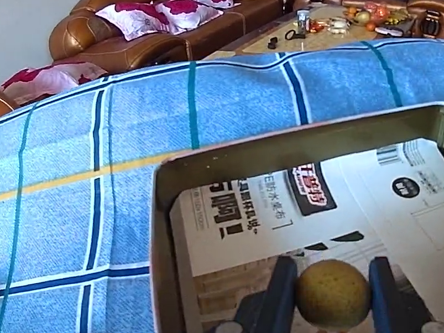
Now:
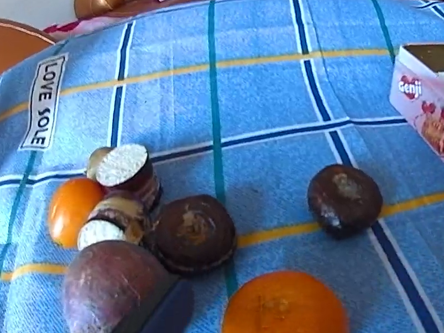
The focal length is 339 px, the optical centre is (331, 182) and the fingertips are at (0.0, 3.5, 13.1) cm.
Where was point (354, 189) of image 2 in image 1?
out of view
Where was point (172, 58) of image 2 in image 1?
out of view
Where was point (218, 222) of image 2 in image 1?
out of view
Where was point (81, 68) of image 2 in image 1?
out of view
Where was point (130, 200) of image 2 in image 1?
out of view
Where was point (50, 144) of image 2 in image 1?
out of view
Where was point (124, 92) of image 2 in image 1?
out of view
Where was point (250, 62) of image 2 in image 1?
[47, 186]
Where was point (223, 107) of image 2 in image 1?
[19, 244]
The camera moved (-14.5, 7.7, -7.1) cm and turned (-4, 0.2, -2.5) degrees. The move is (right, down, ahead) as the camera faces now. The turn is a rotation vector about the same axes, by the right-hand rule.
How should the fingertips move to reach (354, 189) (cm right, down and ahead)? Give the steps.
In image 1: out of view, so can't triangulate
Estimated depth ≈ 16.3 cm
Right of the camera = (x - centre x) × depth / focal length = (354 - 331) × 16.3 / 339 = 1.1 cm
Down from the camera = (y - centre y) × depth / focal length = (189 - 182) × 16.3 / 339 = 0.3 cm
Offset = (right, down, depth) - fingertips = (1.1, 0.3, 16.3) - (0.0, 3.5, 13.1) = (1.1, -3.2, 3.2) cm
Would the fingertips close on that exact spot? no
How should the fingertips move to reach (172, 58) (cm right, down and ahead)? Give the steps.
In image 1: out of view, so can't triangulate
Estimated depth ≈ 24.0 cm
Right of the camera ≈ -12.9 cm
Down from the camera ≈ -10.0 cm
Offset = (right, down, depth) - fingertips = (-12.9, -10.0, 24.0) - (0.0, 3.5, 13.1) = (-12.9, -13.5, 10.9) cm
Would the fingertips close on that exact spot? no
